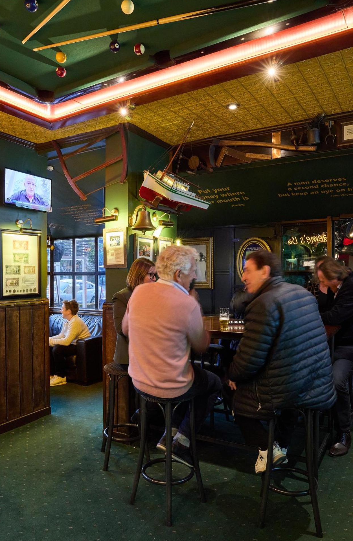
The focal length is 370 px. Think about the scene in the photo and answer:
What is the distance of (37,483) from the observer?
2739mm

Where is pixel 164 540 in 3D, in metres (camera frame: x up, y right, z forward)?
(-1.55, -0.07, 2.12)

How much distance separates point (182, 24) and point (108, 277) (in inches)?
91.2

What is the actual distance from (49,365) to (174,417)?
2.71m

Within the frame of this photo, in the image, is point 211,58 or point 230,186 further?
point 230,186

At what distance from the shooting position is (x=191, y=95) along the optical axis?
3234 mm

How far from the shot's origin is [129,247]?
12.3 ft

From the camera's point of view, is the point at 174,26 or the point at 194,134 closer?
the point at 174,26

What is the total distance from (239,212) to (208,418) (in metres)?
3.55

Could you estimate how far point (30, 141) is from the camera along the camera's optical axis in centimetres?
420

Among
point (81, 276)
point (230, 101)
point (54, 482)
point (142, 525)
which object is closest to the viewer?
point (142, 525)

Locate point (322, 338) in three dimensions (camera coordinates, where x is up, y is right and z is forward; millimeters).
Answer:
(-403, 869, 2219)

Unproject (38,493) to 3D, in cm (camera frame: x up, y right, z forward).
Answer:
(-157, -97, 261)

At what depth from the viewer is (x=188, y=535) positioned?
2160mm

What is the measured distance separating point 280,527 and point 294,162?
4.34 metres

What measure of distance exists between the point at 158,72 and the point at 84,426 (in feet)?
11.1

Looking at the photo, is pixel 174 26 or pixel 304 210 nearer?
pixel 174 26

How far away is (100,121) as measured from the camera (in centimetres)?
369

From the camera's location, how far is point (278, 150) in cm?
410

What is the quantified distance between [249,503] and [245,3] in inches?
124

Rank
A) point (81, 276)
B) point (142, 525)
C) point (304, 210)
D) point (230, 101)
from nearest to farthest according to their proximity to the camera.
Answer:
point (142, 525), point (230, 101), point (304, 210), point (81, 276)

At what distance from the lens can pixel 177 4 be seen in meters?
2.37

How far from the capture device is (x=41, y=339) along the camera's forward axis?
14.0 ft
